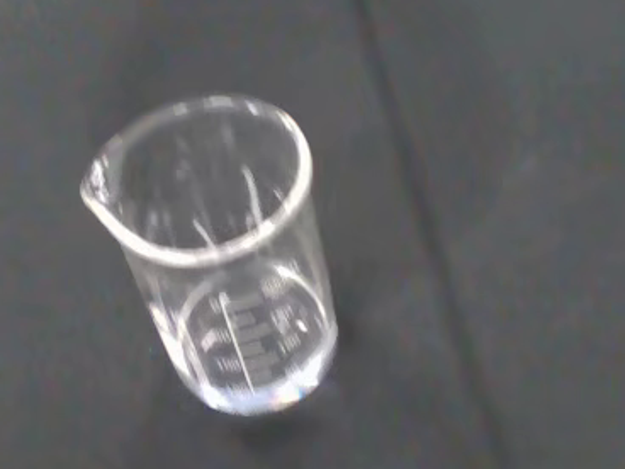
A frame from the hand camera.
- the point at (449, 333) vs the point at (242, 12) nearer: The point at (449, 333)
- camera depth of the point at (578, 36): 48 centimeters
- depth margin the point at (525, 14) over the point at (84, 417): 10 centimeters
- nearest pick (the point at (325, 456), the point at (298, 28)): The point at (325, 456)
